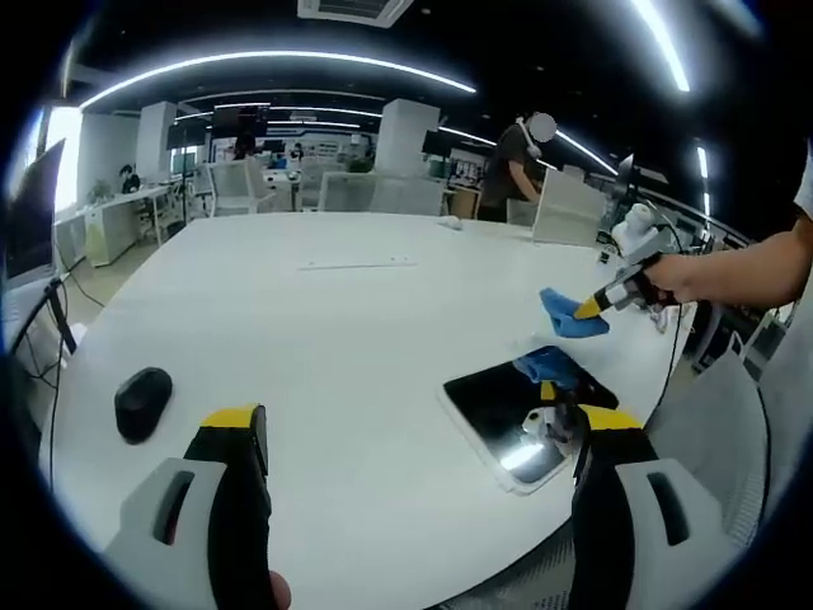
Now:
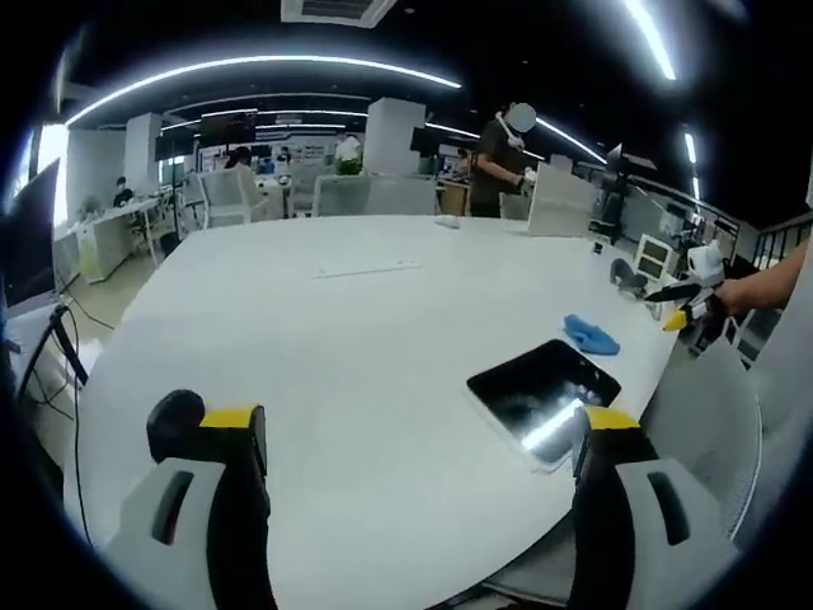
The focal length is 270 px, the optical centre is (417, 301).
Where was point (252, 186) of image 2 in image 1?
[259, 179]
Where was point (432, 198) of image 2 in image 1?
[439, 200]
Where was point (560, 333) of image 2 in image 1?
[556, 339]
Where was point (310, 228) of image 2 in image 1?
[312, 221]
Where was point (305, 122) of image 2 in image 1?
[319, 120]
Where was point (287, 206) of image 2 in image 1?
[295, 201]
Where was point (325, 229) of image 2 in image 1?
[327, 223]
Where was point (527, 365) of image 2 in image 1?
[516, 372]
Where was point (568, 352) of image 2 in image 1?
[562, 360]
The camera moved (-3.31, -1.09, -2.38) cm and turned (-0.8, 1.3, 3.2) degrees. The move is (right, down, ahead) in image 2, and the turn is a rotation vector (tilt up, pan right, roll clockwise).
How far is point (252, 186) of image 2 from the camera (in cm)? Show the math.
In image 1: (259, 179)
Lens distortion: too large to triangulate
Depth ≈ 162.4 cm
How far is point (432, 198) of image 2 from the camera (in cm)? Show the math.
In image 1: (439, 200)
Lens distortion: small
With the camera's turn undone = (439, 200) rotated by (0.8, -1.3, -3.2) degrees = (427, 195)
Parallax in x = 427 - 432 = -5 px, too small to triangulate
Depth ≈ 176.0 cm
